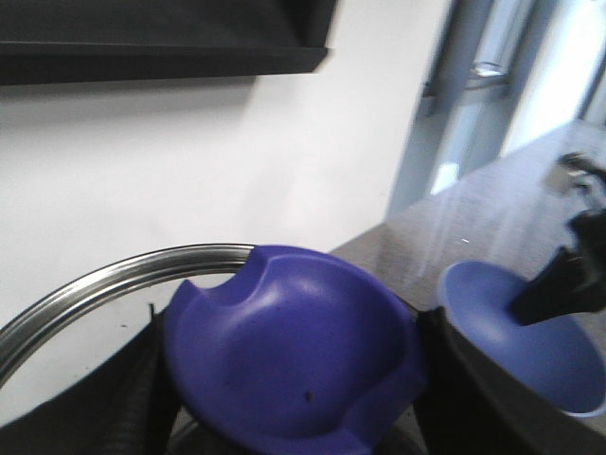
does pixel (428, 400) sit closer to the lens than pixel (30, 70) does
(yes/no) yes
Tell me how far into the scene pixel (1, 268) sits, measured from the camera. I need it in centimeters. approx. 33.0 centimeters
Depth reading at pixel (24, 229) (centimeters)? approx. 33.3 centimeters
